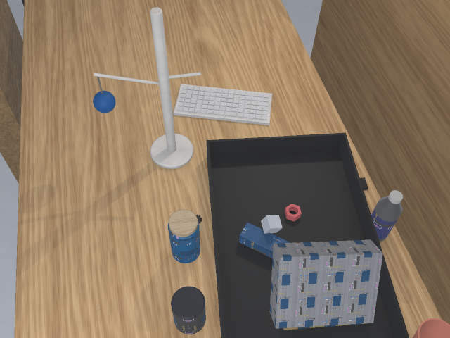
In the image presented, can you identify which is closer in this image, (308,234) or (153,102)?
(308,234)

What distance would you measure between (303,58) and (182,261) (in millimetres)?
871

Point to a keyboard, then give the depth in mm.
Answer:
(223, 104), 1490 mm

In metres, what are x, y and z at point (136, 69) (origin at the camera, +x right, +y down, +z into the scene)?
(-0.302, -0.338, 1.603)

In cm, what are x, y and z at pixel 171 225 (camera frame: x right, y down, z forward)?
(-12.3, 12.9, 107.6)

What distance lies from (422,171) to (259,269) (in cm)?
77.2

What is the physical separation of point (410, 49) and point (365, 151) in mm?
552

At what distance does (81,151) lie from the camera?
4.558 ft

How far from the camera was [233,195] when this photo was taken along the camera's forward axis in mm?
1306

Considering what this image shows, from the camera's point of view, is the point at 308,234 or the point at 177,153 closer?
the point at 308,234

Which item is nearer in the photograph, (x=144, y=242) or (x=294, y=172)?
(x=144, y=242)

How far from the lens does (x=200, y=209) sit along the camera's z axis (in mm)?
1280

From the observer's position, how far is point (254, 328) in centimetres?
109.0

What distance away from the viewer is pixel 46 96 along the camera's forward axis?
152.1 cm

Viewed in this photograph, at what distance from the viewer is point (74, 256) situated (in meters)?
1.191

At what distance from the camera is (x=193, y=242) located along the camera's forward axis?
43.52 inches

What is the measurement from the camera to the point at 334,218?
1.268 m

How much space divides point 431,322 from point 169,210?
0.684m

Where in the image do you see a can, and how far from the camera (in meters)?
(188,310), 1.004 meters
